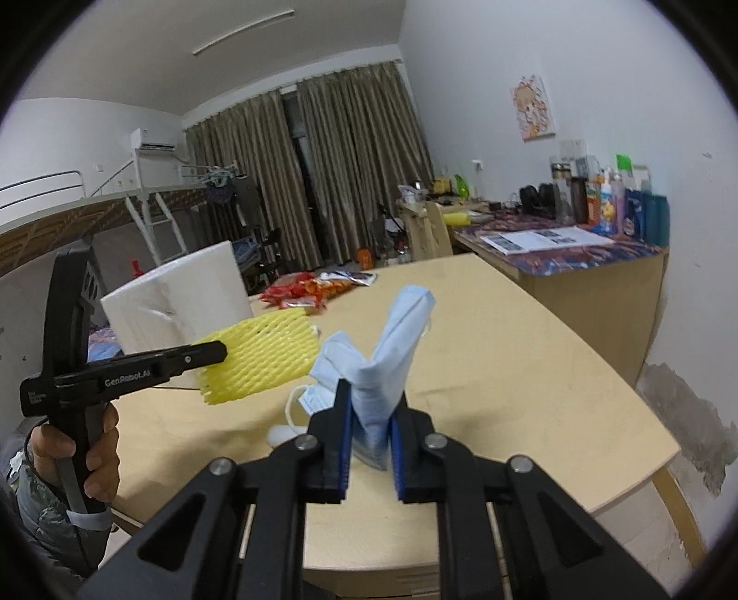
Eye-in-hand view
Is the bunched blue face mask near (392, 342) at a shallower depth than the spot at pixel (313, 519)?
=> Yes.
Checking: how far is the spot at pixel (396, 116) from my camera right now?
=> Approx. 3.01 m.
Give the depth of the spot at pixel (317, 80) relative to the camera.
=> Approx. 2.77 m.
